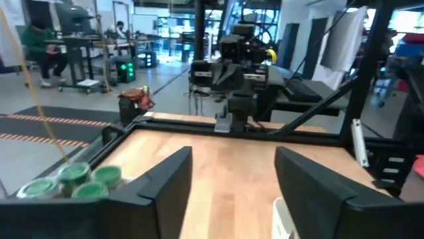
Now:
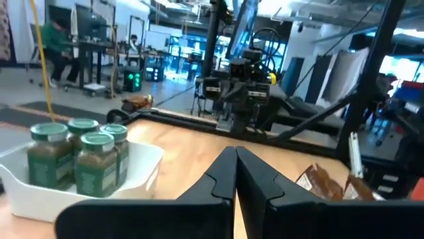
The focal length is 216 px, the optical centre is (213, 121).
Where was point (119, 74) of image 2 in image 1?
[111, 65]
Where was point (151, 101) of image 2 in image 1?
[147, 92]
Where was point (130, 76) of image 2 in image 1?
[123, 66]
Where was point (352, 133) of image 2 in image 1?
[355, 120]
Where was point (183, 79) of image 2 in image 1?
[178, 61]
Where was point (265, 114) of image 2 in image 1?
[265, 100]
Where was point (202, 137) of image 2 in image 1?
[201, 142]
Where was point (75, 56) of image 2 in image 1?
[63, 53]
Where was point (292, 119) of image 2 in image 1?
[292, 105]
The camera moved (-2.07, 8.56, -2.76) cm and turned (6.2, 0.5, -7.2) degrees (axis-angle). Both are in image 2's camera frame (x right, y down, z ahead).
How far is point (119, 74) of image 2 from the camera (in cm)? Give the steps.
Match in image 1: (111, 65)
Lens distortion: small
Without the rotation = (111, 65) rotated by (-6.2, -0.5, 7.2) degrees = (117, 77)
Shift in y = 77 - 74 = 3 px, too small to triangulate
Depth ≈ 488.4 cm
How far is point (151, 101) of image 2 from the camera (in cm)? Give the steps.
Match in image 1: (147, 92)
Lens distortion: small
Without the rotation = (147, 92) rotated by (-6.2, -0.5, 7.2) degrees = (148, 107)
Shift in y = 107 - 101 = 6 px, too small to triangulate
Depth ≈ 293.5 cm
